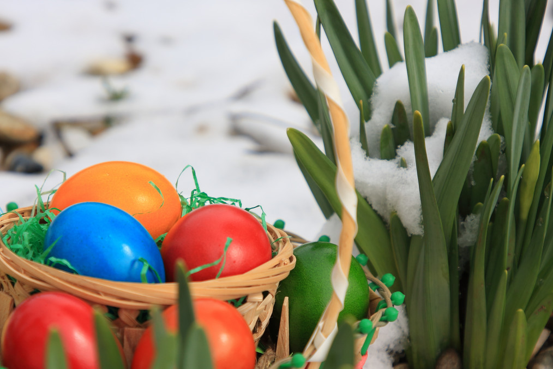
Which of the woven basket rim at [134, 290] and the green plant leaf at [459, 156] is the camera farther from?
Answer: The green plant leaf is more distant.
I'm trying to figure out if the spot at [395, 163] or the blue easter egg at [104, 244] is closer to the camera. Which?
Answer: Looks like the blue easter egg at [104, 244].
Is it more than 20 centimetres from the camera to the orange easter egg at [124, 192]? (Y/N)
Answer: Y
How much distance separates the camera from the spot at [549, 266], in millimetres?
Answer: Looks like 322 millimetres.
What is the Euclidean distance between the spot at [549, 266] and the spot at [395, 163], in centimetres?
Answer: Just about 9.4 centimetres.
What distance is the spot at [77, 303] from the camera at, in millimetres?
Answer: Looks like 241 millimetres.
